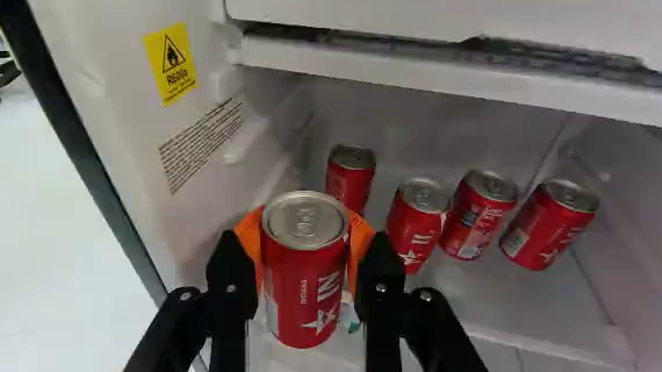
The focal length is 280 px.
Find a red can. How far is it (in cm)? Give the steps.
Position in the image: (559, 209)
Edge pixels: (517, 262), (579, 185)
Apparent span = √((579 - 517)² + (262 - 185)²) = 99 px
Actual span ≈ 10.9 cm
Depth = focal length × actual span / apparent span = 280 × 10.9 / 99 = 30.8 cm
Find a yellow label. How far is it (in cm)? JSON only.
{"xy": [166, 45], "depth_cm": 13.1}
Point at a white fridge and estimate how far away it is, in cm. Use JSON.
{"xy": [453, 29], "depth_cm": 13.3}
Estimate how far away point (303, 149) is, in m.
0.426
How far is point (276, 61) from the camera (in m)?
0.171
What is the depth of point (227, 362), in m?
0.095
